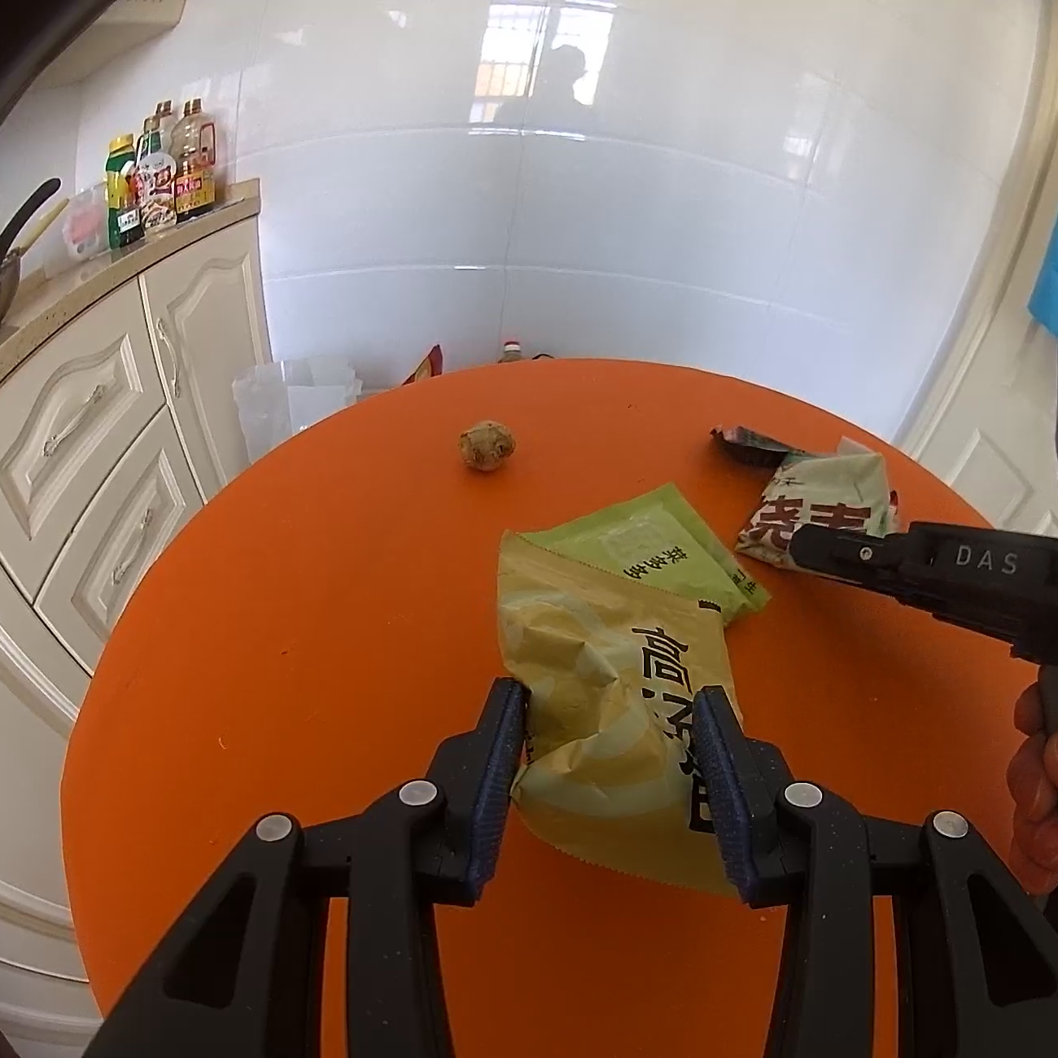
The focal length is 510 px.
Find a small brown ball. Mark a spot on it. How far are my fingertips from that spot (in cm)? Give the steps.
Where the fingertips would meet: pixel (602, 685), depth ≈ 13.1 cm
Small brown ball: pixel (485, 446), depth ≈ 22.8 cm
Ahead = object depth - fingertip depth = 22.8 - 13.1 = 9.7 cm
Right of the fingertips ≈ -5.4 cm
Down from the fingertips ≈ -8.4 cm
Total distance = sqrt(ahead^2 + right^2 + down^2) = sqrt(9.7^2 + (-5.4)^2 + (-8.4)^2) = 13.9 cm
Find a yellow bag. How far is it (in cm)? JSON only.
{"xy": [612, 655], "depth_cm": 11.3}
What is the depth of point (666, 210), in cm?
73.6
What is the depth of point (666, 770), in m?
0.097
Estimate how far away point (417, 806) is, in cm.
7.1
